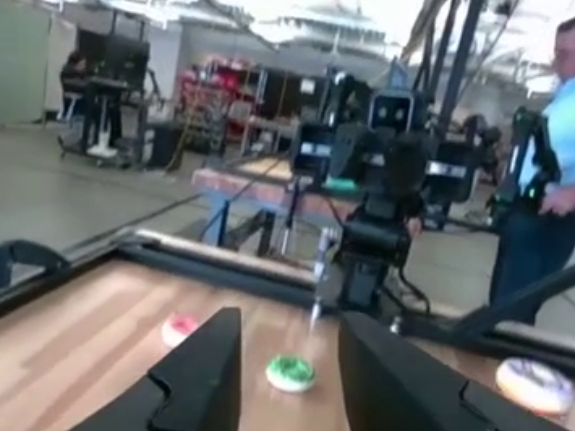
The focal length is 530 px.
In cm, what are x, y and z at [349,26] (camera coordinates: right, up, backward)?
(48.7, 151.8, -436.2)

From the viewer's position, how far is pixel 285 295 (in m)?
0.763

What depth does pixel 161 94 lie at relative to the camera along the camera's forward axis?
4.731m

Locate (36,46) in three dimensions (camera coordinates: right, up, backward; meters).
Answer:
(-2.264, 1.525, -4.655)

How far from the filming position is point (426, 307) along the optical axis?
2.580 feet

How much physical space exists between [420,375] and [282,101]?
4518 millimetres

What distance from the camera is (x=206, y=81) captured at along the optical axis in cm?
464.2

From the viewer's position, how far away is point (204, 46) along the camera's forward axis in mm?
4597

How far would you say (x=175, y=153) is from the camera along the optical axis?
15.715 ft

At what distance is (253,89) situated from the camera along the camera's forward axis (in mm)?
4566

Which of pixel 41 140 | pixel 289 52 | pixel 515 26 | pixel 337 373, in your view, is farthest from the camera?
pixel 41 140

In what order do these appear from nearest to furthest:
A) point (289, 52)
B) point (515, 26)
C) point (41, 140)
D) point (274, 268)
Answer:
point (274, 268), point (515, 26), point (289, 52), point (41, 140)

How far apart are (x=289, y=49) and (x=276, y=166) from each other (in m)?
2.538

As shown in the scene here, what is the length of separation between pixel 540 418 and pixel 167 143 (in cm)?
492.6

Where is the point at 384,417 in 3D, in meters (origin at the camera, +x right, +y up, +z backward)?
(0.015, -0.032, -0.082)

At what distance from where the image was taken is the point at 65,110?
4.790m

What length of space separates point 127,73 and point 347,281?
444.5 centimetres

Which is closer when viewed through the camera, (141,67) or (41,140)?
(141,67)

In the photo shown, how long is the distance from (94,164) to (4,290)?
16.059 ft

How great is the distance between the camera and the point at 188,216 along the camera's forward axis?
3960 millimetres

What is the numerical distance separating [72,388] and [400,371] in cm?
43.5

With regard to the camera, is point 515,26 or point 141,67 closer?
point 515,26

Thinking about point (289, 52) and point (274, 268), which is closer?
point (274, 268)
